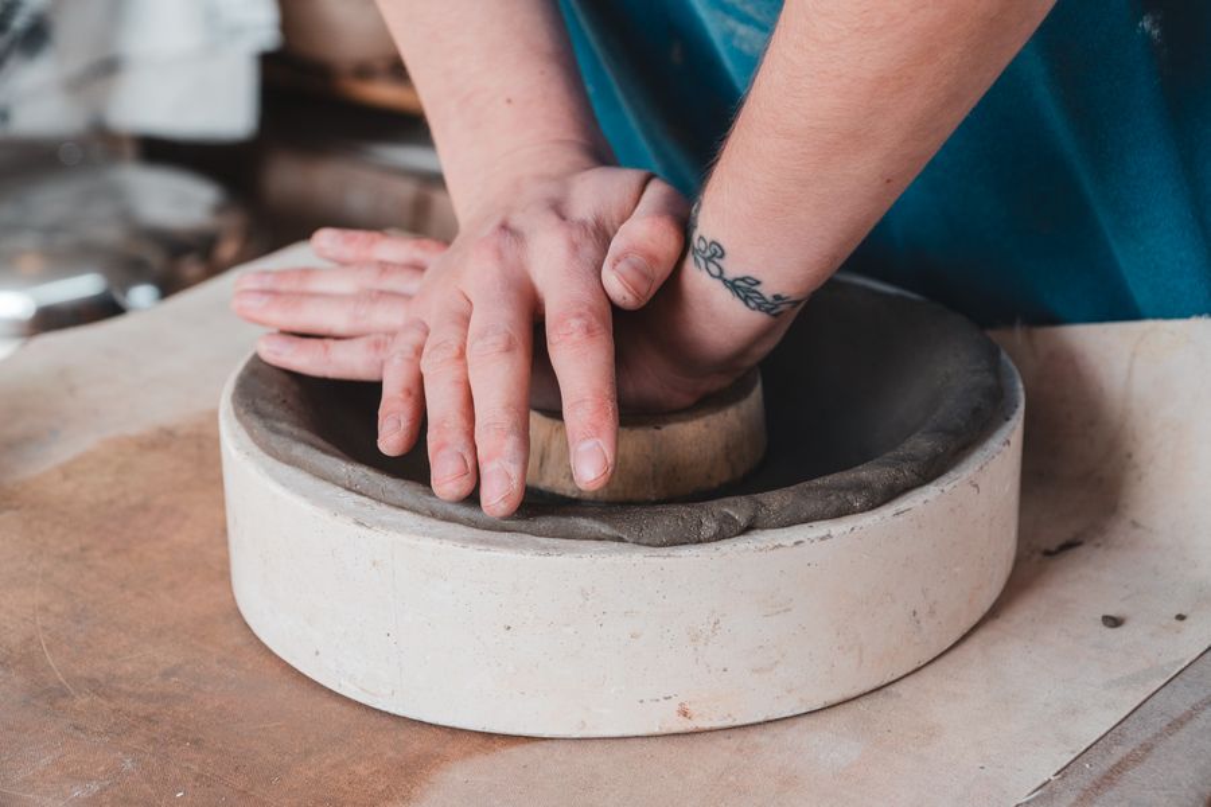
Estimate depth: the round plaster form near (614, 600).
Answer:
70.5 cm
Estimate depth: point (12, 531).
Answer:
85.2 cm
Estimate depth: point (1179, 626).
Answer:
79.6 cm
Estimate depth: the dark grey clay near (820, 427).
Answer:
91.5 cm
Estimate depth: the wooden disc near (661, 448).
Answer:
80.8 cm
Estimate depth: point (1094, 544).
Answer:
85.5 cm
